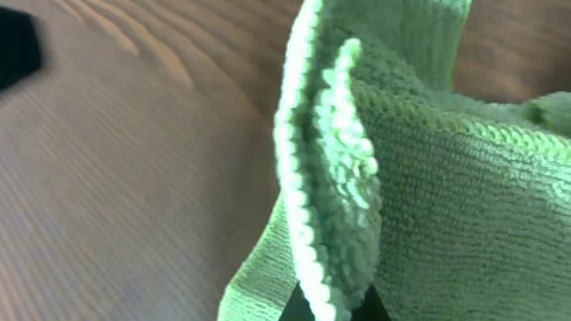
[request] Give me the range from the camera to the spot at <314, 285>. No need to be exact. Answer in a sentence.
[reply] The camera is 75 millimeters from the spot at <314, 285>.
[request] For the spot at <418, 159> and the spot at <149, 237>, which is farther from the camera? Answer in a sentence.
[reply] That's the spot at <149, 237>.
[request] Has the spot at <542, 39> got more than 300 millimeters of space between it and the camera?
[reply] No.
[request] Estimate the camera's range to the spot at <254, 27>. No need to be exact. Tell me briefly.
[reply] 260 millimeters or so.
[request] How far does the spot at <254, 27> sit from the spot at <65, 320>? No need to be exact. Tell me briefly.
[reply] Around 196 millimeters.
